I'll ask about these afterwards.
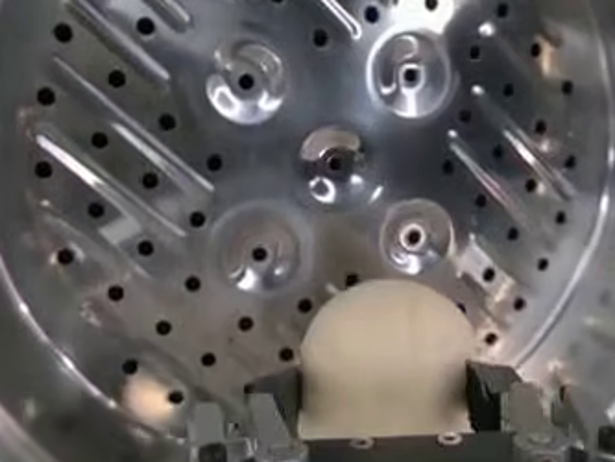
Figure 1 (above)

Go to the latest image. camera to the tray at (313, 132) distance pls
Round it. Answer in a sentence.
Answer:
The distance between the lens and the tray at (313, 132) is 0.27 m.
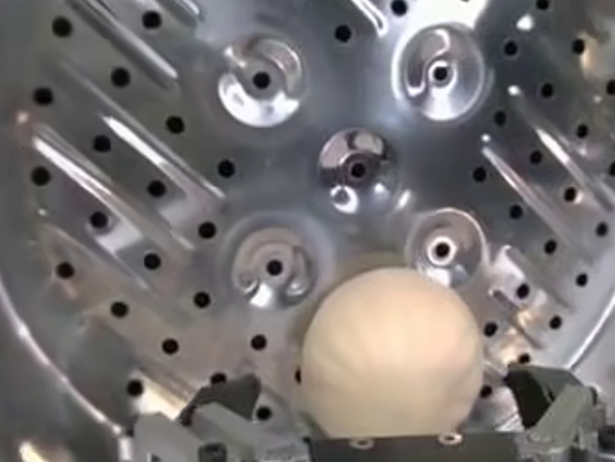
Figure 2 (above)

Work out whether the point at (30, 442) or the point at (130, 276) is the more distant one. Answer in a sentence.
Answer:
Of the point at (30, 442) and the point at (130, 276), the one farther from the camera is the point at (130, 276).
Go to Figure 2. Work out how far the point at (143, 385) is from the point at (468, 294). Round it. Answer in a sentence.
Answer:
The point at (468, 294) lies at a distance from the point at (143, 385) of about 0.14 m.
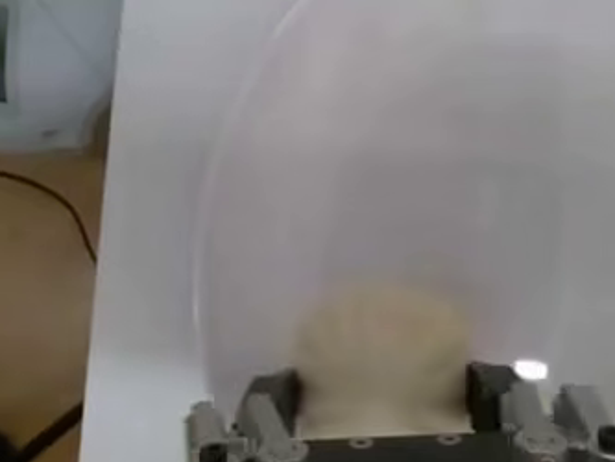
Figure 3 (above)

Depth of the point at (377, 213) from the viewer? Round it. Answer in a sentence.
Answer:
From the lens, the point at (377, 213) is about 0.24 m away.
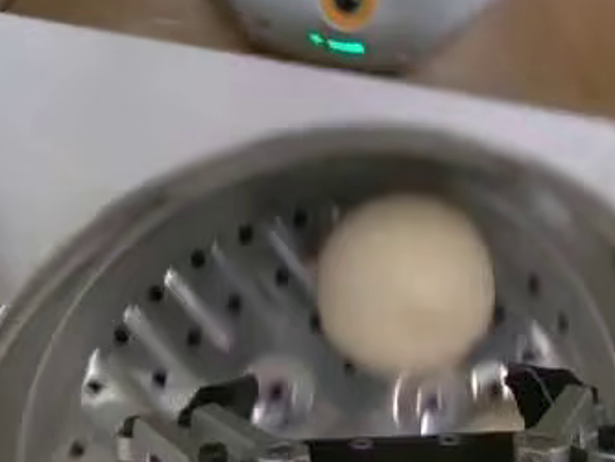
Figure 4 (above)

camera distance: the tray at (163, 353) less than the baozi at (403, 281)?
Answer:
no
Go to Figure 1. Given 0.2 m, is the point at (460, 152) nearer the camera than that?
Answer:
no
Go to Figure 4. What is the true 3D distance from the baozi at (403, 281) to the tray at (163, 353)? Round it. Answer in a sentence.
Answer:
The distance of the baozi at (403, 281) from the tray at (163, 353) is about 0.11 m.
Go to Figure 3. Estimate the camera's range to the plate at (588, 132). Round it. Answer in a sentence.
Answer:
Looking through the camera, the plate at (588, 132) is about 0.24 m away.
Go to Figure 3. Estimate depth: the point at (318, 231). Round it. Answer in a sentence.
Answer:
The point at (318, 231) is at a depth of 0.24 m.
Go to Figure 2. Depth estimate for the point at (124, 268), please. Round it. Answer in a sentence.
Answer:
The distance between the lens and the point at (124, 268) is 0.24 m.
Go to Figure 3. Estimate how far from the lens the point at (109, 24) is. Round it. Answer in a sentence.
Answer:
The range from the camera to the point at (109, 24) is 0.78 m.
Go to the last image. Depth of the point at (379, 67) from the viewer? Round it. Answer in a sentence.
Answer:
The point at (379, 67) has a depth from the camera of 1.01 m.
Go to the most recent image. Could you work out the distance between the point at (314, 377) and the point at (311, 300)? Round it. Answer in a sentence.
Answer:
In the real scene, the point at (314, 377) and the point at (311, 300) are separated by 0.04 m, point to point.
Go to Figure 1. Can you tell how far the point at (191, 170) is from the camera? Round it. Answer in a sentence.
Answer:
From the lens, the point at (191, 170) is about 0.26 m away.
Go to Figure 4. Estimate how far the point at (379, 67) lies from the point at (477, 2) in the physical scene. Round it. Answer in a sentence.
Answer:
Taking depth into account, the point at (477, 2) and the point at (379, 67) are 0.19 m apart.
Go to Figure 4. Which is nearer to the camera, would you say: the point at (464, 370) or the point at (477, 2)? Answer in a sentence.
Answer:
Of the two, the point at (464, 370) and the point at (477, 2), the one nearest the camera is the point at (464, 370).
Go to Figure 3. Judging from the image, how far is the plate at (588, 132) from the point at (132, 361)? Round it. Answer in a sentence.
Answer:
Measured in 3D, the distance from the plate at (588, 132) to the point at (132, 361) is 0.21 m.
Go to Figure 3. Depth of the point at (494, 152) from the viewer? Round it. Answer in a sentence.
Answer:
The point at (494, 152) has a depth from the camera of 0.24 m.
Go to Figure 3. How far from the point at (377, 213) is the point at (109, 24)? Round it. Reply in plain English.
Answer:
Straight-line distance, the point at (109, 24) to the point at (377, 213): 0.66 m.
